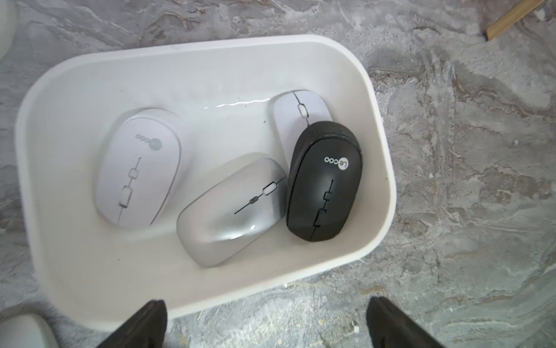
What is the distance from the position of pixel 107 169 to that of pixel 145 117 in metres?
0.050

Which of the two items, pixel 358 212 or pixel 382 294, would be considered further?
pixel 382 294

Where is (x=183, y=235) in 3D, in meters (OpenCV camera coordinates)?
(-0.086, 0.053, 0.187)

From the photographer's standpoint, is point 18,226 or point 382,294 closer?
point 18,226

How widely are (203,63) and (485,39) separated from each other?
0.366 m

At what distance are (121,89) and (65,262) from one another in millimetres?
123

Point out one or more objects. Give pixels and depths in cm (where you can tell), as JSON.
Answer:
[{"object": "white mouse", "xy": [139, 168], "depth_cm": 16.7}, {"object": "silver mouse", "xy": [228, 211], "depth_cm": 19.4}, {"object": "storage box", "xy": [198, 45]}, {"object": "black mouse", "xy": [325, 184], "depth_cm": 16.7}]

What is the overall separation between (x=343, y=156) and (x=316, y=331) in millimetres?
163

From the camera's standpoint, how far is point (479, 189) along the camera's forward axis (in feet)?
0.900

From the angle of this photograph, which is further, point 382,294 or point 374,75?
point 374,75

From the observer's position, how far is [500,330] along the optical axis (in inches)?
10.12

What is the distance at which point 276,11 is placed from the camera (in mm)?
240

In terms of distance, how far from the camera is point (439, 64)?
0.925ft

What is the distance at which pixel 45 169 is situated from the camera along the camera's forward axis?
13.0 cm

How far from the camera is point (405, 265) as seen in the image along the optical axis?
0.782ft

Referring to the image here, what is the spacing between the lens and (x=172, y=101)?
198 millimetres

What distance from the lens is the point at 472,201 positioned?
269 mm

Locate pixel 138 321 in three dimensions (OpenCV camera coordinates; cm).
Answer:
(-5.1, 5.1, 7.3)
